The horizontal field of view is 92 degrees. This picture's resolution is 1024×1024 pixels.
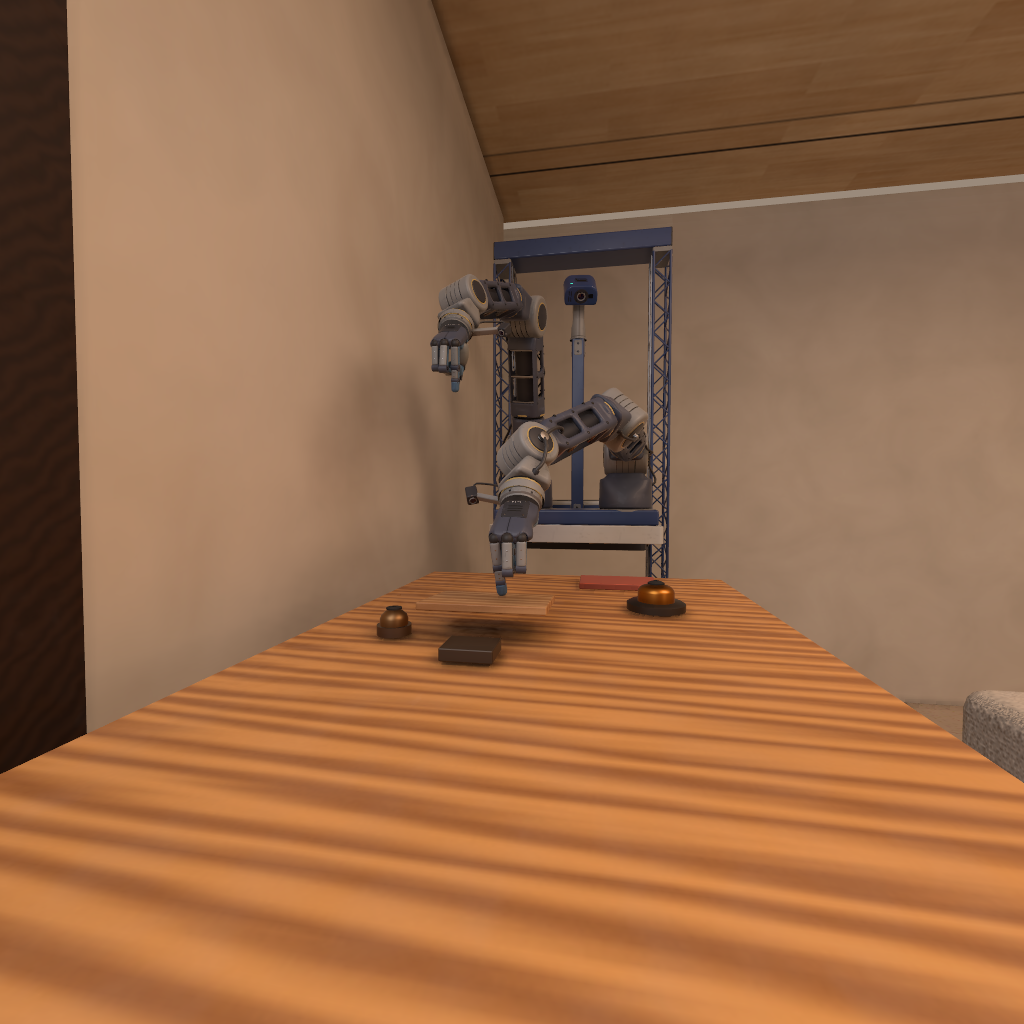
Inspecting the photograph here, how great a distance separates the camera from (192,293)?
0.645 metres

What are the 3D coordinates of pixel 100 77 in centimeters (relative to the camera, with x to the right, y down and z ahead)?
(-44.0, -46.5, 52.4)

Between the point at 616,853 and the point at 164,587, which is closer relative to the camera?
the point at 616,853

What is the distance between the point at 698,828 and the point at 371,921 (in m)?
0.172

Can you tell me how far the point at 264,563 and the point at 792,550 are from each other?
8.987 ft

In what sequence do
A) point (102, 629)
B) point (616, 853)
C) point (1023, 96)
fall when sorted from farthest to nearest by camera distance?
1. point (1023, 96)
2. point (102, 629)
3. point (616, 853)

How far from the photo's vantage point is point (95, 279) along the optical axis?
1.707 feet

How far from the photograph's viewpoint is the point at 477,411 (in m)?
2.193

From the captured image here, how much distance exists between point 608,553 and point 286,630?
7.368ft

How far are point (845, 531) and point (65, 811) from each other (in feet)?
10.345

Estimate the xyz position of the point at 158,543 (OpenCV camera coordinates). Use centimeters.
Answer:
(-43.1, 3.8, 59.7)

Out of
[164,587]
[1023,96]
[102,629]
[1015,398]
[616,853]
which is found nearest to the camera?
[616,853]

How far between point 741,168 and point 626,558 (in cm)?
203.2

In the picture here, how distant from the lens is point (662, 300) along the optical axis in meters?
2.781

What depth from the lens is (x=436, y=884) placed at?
8.97 inches

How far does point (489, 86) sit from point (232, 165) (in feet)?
5.419

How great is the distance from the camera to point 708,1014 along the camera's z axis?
17.1cm

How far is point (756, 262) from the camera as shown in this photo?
8.830ft

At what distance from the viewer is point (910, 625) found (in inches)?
103.19

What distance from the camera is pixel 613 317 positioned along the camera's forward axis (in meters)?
2.829

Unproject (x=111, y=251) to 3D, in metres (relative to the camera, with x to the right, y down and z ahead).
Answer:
(-0.439, -0.286, 0.537)

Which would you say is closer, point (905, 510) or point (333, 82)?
point (333, 82)

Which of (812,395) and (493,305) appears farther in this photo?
(812,395)
